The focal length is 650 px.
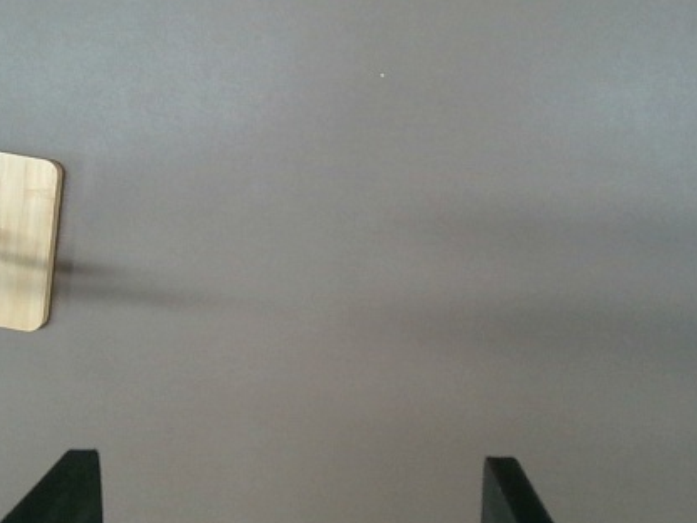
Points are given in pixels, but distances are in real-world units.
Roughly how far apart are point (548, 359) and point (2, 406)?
0.53m

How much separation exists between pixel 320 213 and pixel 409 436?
0.764 ft

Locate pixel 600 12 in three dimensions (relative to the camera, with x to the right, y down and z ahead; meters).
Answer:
(0.222, -0.220, 0.570)

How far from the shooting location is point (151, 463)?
63.3cm

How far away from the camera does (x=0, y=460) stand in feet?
2.06

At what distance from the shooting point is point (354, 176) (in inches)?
23.20

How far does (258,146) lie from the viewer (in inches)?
22.91

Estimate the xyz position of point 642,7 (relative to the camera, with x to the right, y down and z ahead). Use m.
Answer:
(0.259, -0.224, 0.570)

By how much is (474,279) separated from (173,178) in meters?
0.29

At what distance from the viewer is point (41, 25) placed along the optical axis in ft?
1.83

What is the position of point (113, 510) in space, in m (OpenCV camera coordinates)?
(-0.234, 0.246, 0.641)

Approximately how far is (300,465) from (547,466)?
24.1cm

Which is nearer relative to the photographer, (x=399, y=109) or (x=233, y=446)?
(x=399, y=109)

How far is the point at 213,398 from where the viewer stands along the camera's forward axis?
0.62m

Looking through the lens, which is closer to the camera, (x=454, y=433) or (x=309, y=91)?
(x=309, y=91)

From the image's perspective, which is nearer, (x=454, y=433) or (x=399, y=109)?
(x=399, y=109)

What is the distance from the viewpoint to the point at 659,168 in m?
0.59

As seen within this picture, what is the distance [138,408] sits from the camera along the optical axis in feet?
2.04

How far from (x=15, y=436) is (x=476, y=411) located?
448 millimetres

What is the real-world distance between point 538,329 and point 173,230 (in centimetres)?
35.4

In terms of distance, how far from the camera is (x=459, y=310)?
2.013ft
